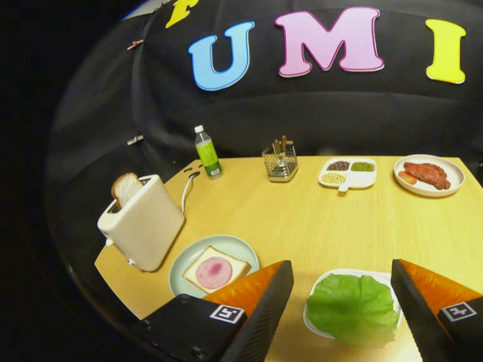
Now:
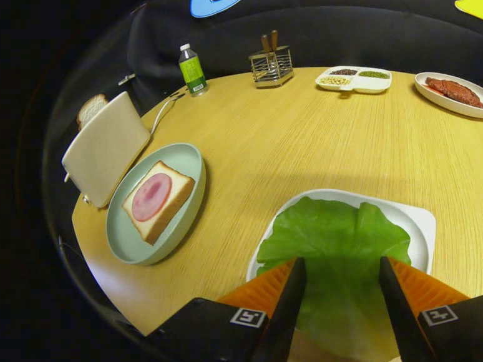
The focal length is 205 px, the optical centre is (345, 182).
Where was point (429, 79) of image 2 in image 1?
[405, 164]
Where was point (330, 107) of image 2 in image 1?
[333, 204]
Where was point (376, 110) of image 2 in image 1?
[366, 204]
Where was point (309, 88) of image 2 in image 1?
[313, 185]
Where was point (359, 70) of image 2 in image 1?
[350, 162]
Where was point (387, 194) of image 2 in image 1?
[377, 268]
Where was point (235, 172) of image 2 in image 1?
[276, 259]
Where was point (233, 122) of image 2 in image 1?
[260, 216]
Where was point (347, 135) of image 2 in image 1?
[348, 229]
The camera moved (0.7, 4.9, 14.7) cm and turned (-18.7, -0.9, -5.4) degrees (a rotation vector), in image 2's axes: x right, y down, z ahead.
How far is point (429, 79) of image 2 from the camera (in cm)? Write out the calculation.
Match in image 1: (405, 164)
Lens distortion: too large to triangulate
Estimated depth ≈ 38.8 cm
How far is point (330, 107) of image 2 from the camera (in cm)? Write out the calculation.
Match in image 1: (333, 204)
Lens distortion: too large to triangulate
Estimated depth ≈ 33.9 cm
